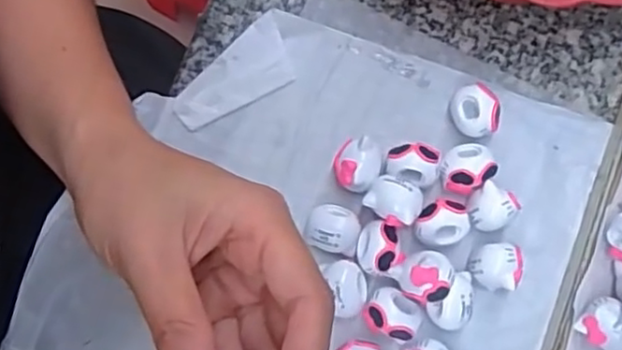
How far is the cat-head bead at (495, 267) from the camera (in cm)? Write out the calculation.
Endpoints: (467, 266), (523, 266)
Real span ≈ 2.6 cm
Apparent span = 523 - 467 = 56 px
Focal length ≈ 640 px
Distance = focal length · real span / apparent span = 640 · 2.6 / 56 = 29.7 cm
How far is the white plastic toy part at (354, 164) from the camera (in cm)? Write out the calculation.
Endpoints: (361, 136), (361, 192)
Real span ≈ 2.7 cm
Apparent span = 192 - 136 = 56 px
Distance = focal length · real span / apparent span = 640 · 2.7 / 56 = 30.9 cm
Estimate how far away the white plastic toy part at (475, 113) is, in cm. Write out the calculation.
Endpoints: (475, 83), (475, 138)
Real span ≈ 2.7 cm
Apparent span = 138 - 83 = 55 px
Distance = focal length · real span / apparent span = 640 · 2.7 / 55 = 31.4 cm
